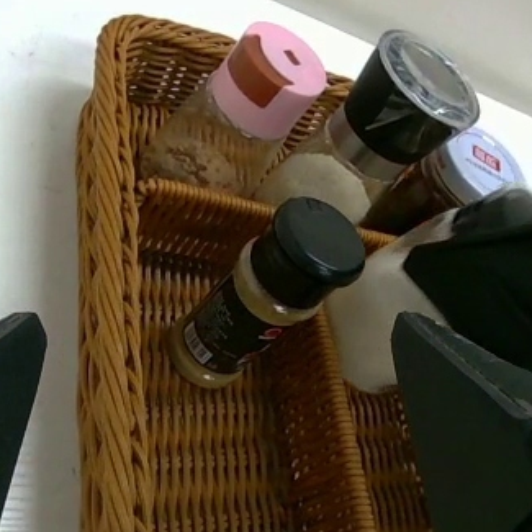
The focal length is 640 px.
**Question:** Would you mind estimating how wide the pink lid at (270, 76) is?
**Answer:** ~4.3 cm

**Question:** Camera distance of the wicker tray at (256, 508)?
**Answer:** ~28.8 cm

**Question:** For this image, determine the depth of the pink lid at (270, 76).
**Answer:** ~28.7 cm

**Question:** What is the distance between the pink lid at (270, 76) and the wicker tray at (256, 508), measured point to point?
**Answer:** ~19.5 cm

